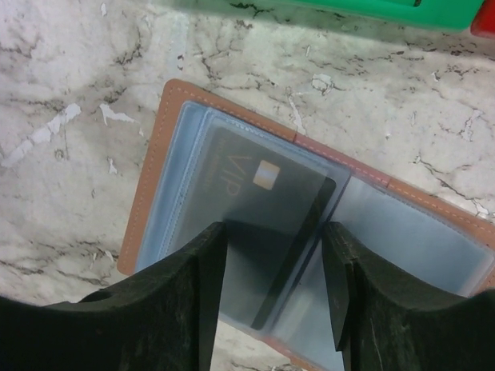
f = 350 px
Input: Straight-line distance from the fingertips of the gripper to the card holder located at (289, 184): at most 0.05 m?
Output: Yes.
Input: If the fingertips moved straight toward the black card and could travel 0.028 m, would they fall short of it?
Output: No.
